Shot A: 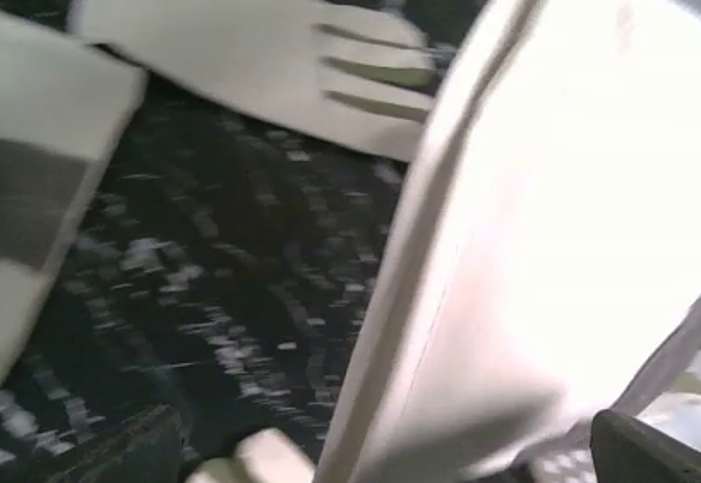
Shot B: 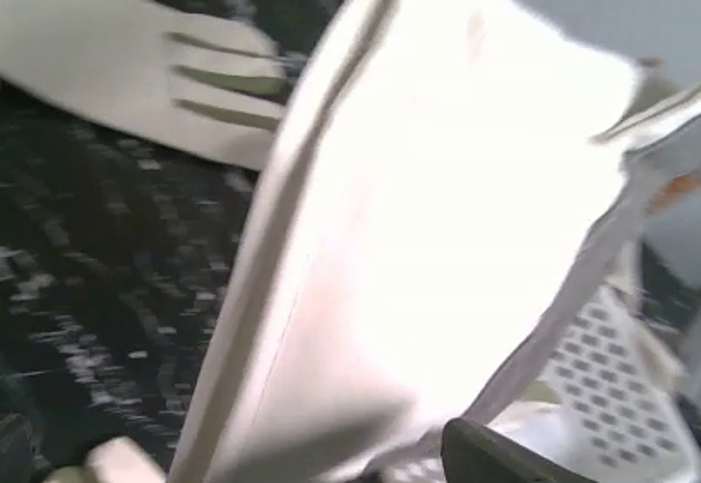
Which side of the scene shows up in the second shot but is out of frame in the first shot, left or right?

Right

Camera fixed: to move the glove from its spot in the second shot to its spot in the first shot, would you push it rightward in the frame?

Yes

